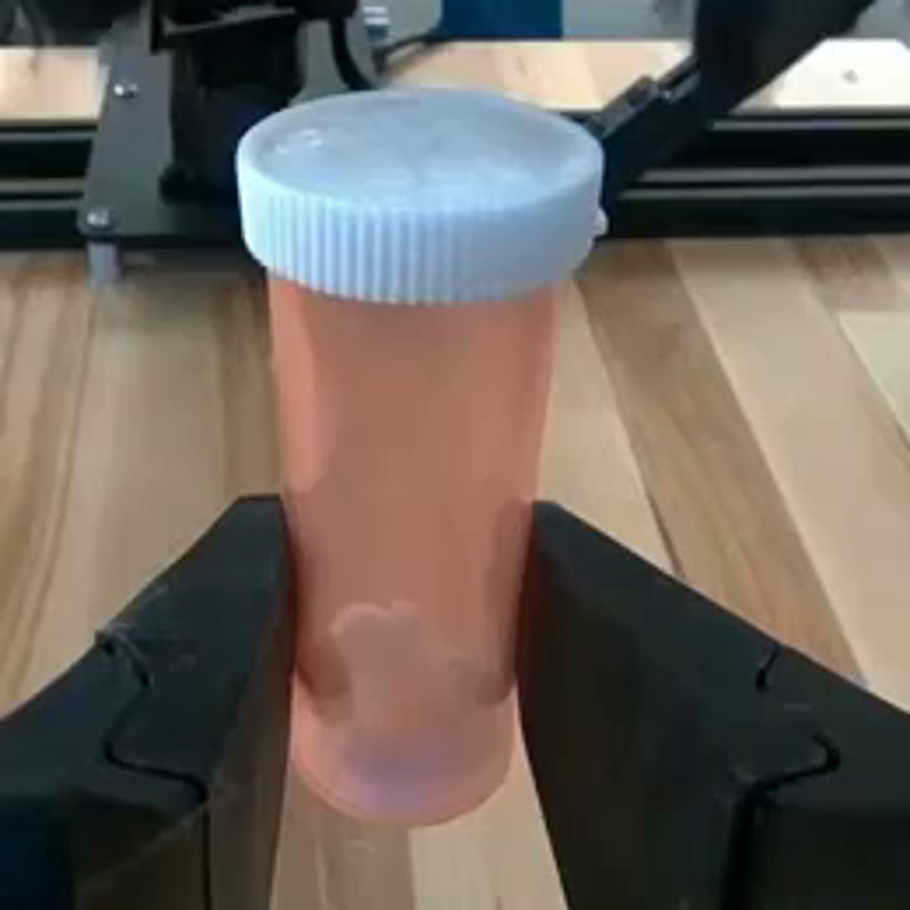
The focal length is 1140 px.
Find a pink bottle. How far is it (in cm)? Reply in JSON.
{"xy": [414, 190], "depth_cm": 7.8}
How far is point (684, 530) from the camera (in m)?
0.348
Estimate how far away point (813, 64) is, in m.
0.572
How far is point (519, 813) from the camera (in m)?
0.280
